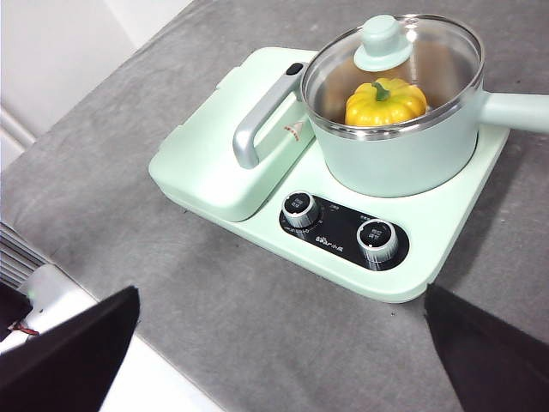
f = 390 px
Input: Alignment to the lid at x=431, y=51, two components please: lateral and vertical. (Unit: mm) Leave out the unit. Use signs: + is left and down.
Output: (-136, -74)
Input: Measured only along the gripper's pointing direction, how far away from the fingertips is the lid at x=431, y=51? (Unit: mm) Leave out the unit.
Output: 274
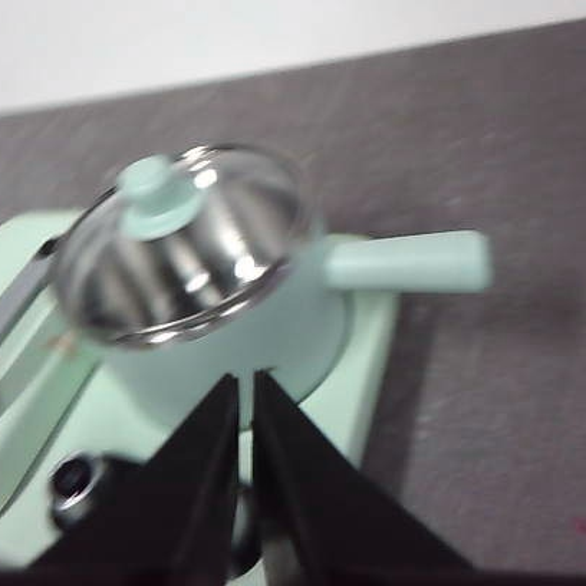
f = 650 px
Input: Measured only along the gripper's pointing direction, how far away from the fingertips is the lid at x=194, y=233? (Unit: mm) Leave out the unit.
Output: 221
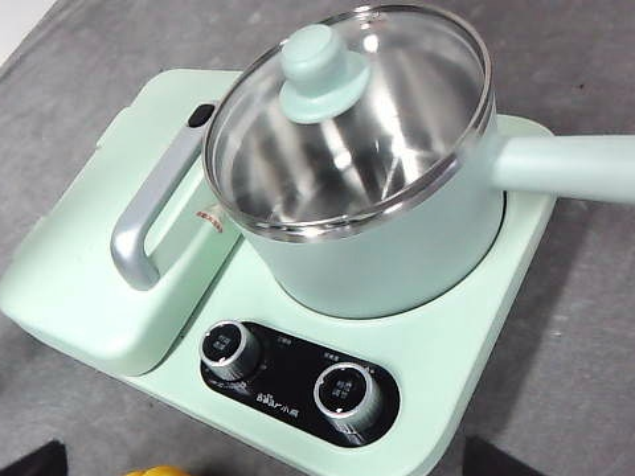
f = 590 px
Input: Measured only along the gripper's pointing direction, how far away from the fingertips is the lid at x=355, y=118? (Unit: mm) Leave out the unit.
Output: 212
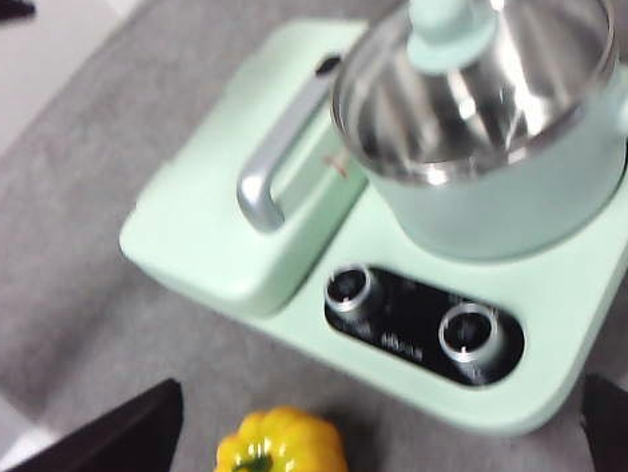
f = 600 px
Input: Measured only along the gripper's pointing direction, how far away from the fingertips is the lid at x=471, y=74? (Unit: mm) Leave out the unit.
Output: 221
